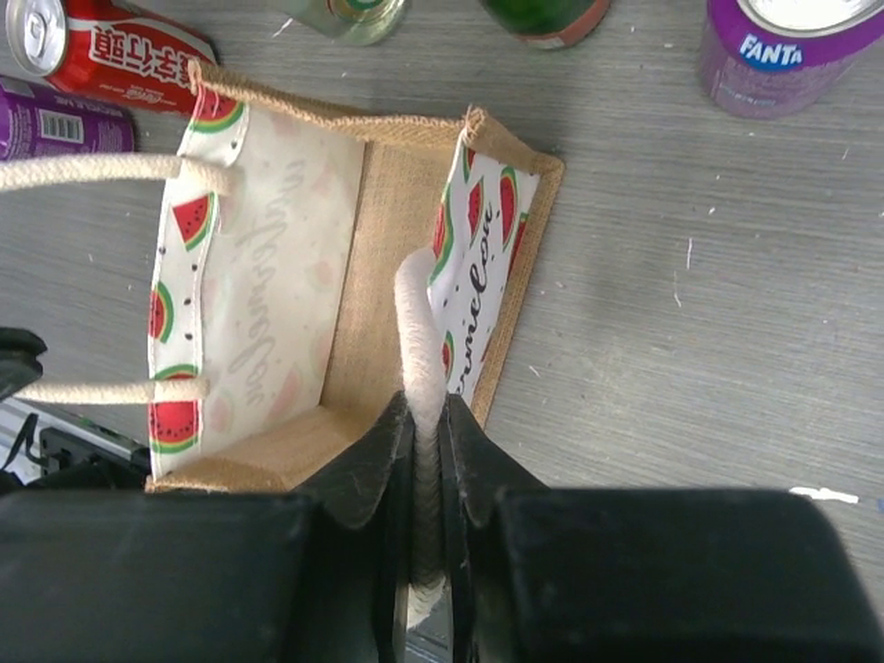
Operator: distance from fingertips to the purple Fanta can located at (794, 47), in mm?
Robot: I'd put it at 172mm.
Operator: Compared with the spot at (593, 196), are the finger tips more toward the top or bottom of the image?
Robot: The finger tips are nearer the bottom of the image than the spot at (593, 196).
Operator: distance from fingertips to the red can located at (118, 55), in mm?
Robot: I'd put it at 328mm.
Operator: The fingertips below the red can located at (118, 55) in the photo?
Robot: Yes.
